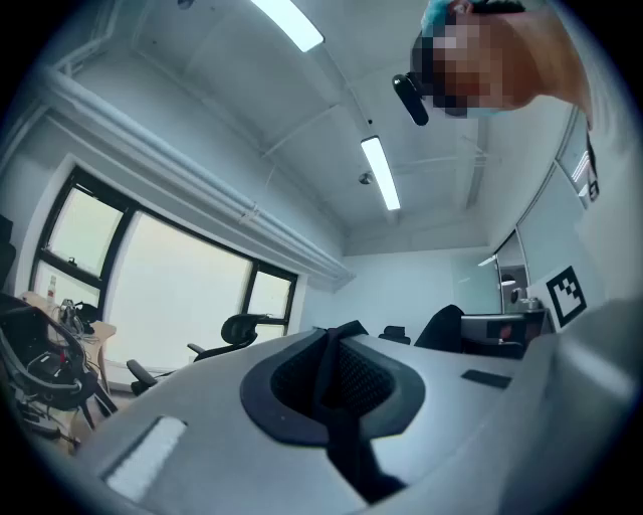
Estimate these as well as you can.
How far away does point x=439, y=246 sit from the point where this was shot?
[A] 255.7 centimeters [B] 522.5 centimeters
[A] 255.7 centimeters
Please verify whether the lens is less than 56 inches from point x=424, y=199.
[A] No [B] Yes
[A] No
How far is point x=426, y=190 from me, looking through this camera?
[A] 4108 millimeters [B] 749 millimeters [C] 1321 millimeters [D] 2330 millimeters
[D] 2330 millimeters
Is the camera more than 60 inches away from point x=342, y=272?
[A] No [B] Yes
[B] Yes
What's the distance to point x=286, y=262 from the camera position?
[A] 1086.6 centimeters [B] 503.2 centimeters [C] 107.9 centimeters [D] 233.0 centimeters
[D] 233.0 centimeters
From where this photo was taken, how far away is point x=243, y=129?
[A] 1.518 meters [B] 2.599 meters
[A] 1.518 meters
